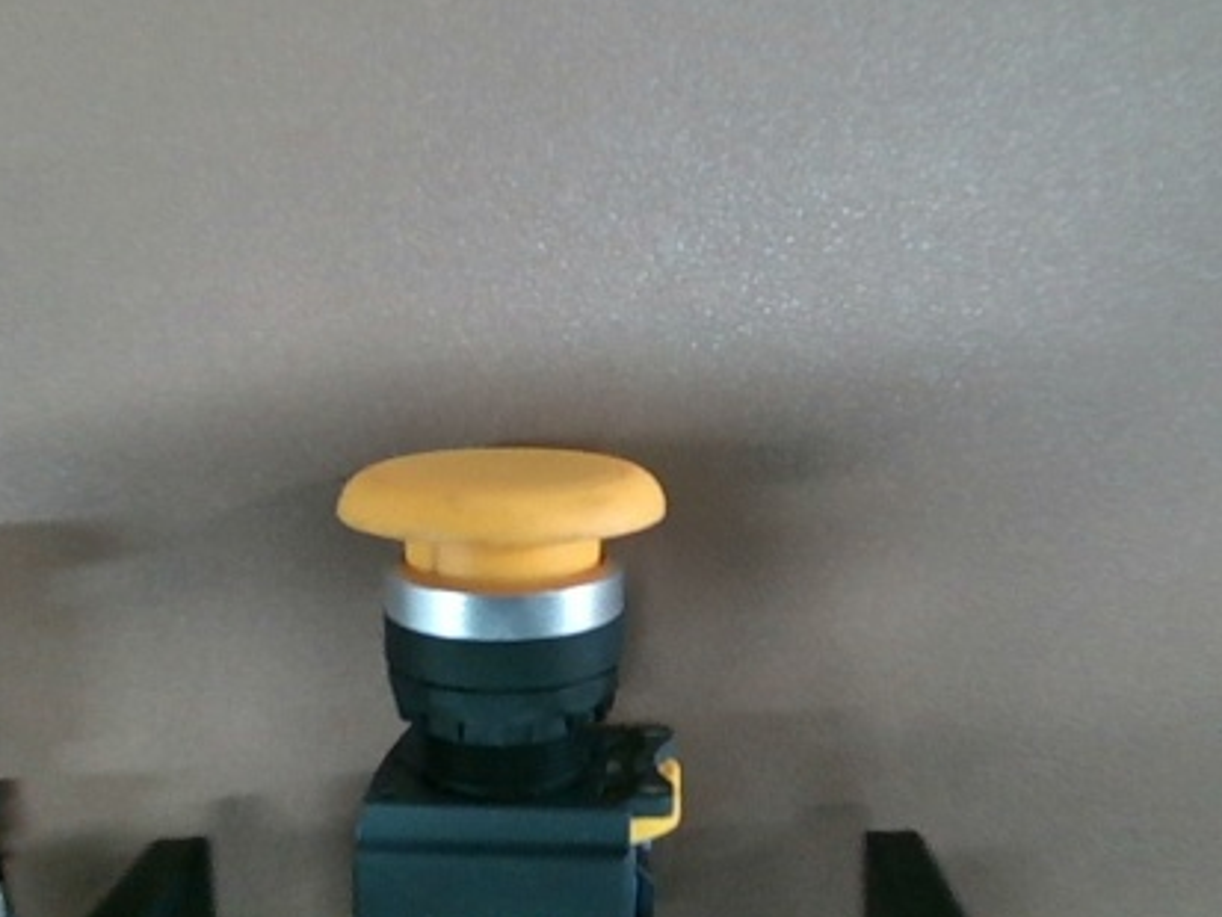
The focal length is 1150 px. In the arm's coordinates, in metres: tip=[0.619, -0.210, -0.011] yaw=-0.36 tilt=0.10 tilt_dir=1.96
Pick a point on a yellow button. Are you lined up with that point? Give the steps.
Yellow button: at (504, 749)
Spot straight below the gripper: (537, 858)
Gap right in the picture ≈ 0.000 m
Gap up in the picture ≈ 0.023 m
Picture right, in the arm's axes = (cos(yaw), sin(yaw)) = (cos(-0.36), sin(-0.36)) = (0.936, -0.352)
Picture up, in the arm's axes = (-sin(yaw), cos(yaw)) = (0.352, 0.936)
Move = gap right × picture right + gap up × picture up = 0.000 × (0.936, -0.352) + 0.023 × (0.352, 0.936) = (0.008, 0.022) m
Goal = tip + move = (0.619, -0.210) + (0.008, 0.022) = (0.627, -0.188) m
Length of the move = √(0.008² + 0.022²) = 0.023 m
Lined up (within 0.02 m)? 0.023 ≥ 0.02, so no
